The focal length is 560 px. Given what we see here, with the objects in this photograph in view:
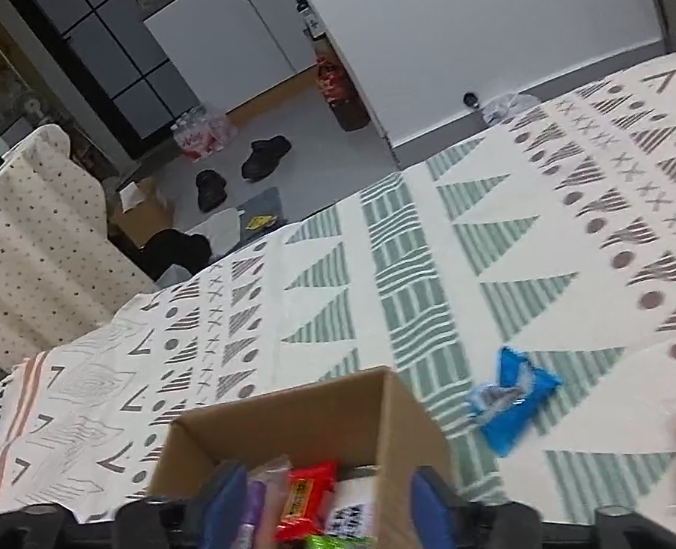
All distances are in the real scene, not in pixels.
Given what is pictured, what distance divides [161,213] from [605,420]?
2046mm

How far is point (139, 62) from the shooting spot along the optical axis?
118.62 inches

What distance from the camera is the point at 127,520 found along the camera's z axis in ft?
0.262

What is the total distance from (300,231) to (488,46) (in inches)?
42.56

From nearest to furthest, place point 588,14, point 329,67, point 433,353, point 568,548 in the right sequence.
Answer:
point 568,548 < point 433,353 < point 588,14 < point 329,67

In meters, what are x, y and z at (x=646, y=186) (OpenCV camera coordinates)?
(0.255, -0.079, 0.412)

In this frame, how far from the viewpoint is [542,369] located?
33.6cm

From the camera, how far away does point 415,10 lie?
53.59 inches

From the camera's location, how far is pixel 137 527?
7.8cm

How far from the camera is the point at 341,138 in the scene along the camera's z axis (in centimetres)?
198.8

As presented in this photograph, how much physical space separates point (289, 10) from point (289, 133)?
2.278 ft

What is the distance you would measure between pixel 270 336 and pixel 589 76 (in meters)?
1.357

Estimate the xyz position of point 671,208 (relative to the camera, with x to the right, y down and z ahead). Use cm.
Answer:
(26.2, -5.9, 38.4)

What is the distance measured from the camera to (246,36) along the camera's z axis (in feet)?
8.221

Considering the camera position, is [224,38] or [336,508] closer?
[336,508]

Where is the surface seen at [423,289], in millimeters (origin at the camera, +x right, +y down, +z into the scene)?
(71, 12, 466)

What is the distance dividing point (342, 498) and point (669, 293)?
253 millimetres

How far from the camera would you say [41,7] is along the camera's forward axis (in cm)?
271.5

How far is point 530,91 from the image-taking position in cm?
147.8

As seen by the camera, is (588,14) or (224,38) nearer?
(588,14)

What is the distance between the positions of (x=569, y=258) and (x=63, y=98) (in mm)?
3407

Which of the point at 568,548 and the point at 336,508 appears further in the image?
the point at 336,508

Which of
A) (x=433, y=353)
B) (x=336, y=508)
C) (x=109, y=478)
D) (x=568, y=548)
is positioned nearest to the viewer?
(x=568, y=548)
